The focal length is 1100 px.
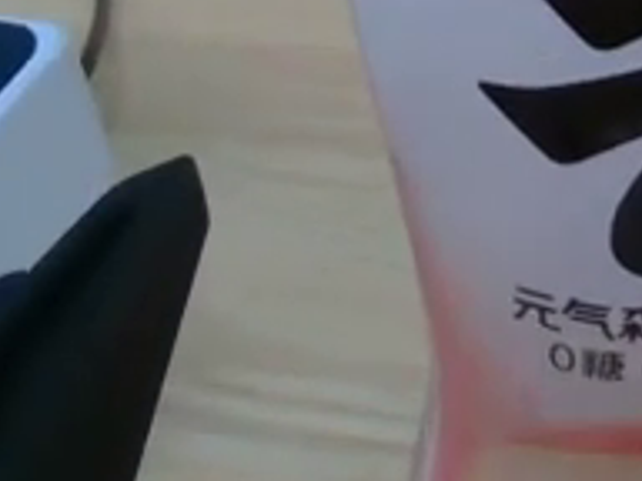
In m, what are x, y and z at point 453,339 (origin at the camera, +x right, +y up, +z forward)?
(0.015, -0.011, 0.123)

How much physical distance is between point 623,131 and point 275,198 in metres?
0.217

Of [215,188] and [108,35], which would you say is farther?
[108,35]

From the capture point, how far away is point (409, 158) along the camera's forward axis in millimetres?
106

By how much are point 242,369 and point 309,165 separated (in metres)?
0.078

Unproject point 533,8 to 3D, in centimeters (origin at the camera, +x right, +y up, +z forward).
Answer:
(1.7, 1.8, 8.5)

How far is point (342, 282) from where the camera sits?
0.273 metres

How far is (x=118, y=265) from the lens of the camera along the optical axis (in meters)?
0.105

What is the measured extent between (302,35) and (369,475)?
18.7 centimetres

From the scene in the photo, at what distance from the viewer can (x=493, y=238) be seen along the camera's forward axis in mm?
105

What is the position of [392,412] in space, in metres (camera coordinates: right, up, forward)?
(0.016, -0.038, 0.239)

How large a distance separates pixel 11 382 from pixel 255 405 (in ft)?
0.512

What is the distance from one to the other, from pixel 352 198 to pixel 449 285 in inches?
7.19

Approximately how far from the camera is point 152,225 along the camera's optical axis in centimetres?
11.1

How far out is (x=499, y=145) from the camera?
96mm

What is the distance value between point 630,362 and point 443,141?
0.104 feet

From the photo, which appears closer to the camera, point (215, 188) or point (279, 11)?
point (215, 188)

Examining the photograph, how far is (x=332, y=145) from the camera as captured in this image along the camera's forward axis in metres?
0.319

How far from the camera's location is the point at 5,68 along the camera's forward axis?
0.234 meters

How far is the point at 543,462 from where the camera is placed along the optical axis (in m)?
0.126
